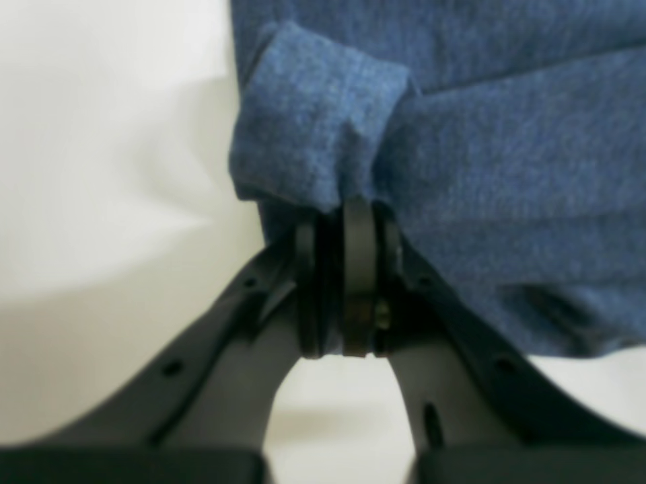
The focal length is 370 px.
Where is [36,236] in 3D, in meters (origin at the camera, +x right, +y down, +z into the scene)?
(-0.112, -0.002, 0.149)

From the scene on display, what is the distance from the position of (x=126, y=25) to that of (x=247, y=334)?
0.128m

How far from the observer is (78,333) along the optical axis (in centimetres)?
15.0

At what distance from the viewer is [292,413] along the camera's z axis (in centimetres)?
14.4

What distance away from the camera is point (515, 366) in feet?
0.201

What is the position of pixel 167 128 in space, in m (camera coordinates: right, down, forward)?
(-0.056, -0.042, 0.138)

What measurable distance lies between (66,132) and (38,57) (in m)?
0.030

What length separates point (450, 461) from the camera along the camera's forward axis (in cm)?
3.9

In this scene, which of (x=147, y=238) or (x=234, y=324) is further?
(x=147, y=238)

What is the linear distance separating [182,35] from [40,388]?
0.153 meters

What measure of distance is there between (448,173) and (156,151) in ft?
0.347

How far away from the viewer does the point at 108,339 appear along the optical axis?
0.148m

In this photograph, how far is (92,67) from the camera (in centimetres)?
13.9

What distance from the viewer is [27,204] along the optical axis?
0.488 ft

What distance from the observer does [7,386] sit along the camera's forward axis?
0.160m

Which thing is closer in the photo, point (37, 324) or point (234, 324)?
point (234, 324)

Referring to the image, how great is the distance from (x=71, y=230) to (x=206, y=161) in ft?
0.198

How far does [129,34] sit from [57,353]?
12.8 centimetres

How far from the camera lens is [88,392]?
0.152 meters

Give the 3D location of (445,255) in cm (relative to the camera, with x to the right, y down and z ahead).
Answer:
(4.5, 0.5, 13.1)

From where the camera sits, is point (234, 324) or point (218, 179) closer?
point (234, 324)
